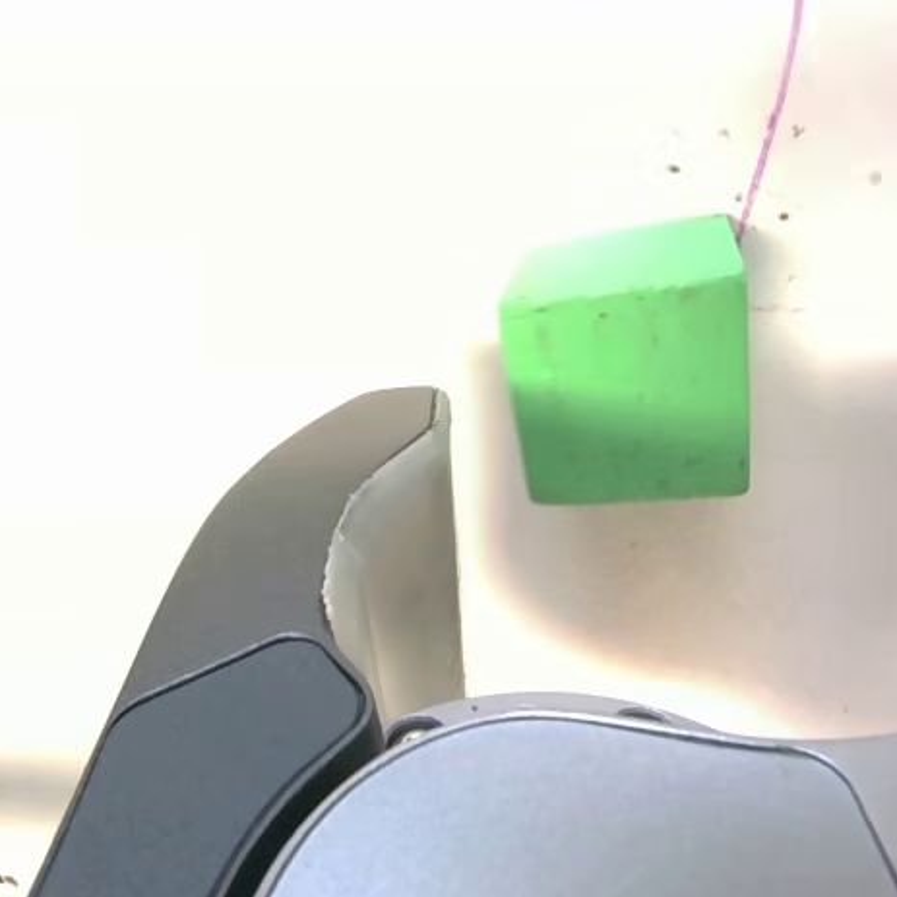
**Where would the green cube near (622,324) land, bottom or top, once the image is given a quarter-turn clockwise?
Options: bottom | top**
bottom

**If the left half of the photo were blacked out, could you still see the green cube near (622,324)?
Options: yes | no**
yes

